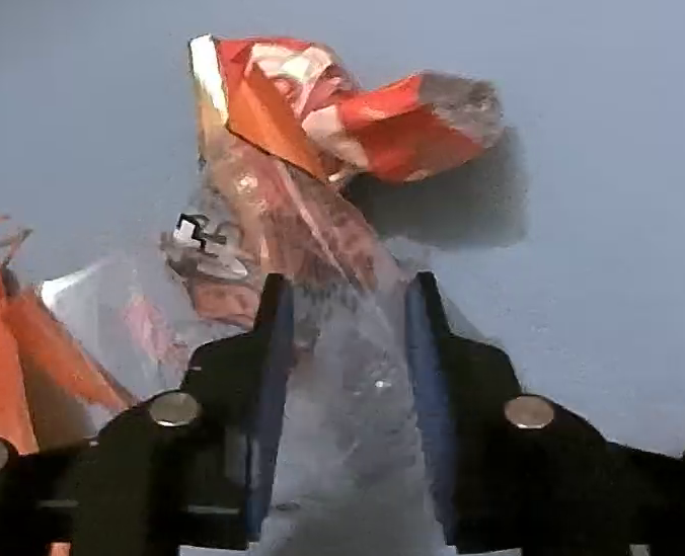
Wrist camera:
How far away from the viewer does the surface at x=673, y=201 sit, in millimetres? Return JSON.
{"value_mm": 173}
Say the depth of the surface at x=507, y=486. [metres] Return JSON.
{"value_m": 0.075}
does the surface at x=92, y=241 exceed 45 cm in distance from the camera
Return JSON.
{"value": false}
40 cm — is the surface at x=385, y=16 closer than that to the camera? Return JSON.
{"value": true}
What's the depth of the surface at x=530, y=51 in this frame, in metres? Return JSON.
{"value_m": 0.213}
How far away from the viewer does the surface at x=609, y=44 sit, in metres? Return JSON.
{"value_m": 0.212}
